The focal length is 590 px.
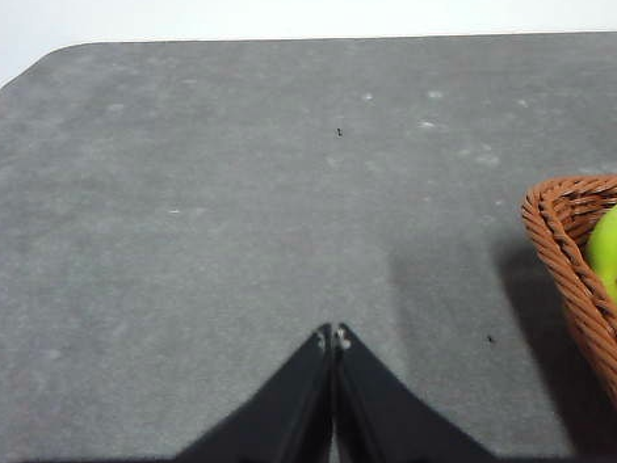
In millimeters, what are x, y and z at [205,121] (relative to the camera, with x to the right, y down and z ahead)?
(-90, -97, 525)

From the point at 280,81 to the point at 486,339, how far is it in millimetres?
392

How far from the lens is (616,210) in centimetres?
25.3

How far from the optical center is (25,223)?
0.39m

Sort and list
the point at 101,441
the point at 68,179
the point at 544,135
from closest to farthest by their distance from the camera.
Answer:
the point at 101,441
the point at 68,179
the point at 544,135

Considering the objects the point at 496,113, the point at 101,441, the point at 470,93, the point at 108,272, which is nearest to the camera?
the point at 101,441

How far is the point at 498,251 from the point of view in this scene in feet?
1.16

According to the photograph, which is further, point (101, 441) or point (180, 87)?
point (180, 87)

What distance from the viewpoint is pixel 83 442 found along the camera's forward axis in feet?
0.83

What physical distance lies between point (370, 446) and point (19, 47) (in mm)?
777

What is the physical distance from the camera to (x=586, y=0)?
2.274ft

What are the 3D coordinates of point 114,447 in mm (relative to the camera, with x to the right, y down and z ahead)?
(-79, 88, 249)

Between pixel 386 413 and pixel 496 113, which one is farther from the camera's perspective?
pixel 496 113

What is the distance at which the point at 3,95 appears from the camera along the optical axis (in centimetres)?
59.6

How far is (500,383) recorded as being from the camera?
0.27 m

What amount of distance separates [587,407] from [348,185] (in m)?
0.22

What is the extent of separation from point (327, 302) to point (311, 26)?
0.48 m

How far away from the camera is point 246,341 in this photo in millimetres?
297

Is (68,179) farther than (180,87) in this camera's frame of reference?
No

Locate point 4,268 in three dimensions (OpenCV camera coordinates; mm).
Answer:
(-176, 21, 355)

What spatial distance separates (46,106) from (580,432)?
20.43 inches

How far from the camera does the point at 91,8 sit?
70.2 centimetres

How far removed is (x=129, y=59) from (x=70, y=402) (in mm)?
500
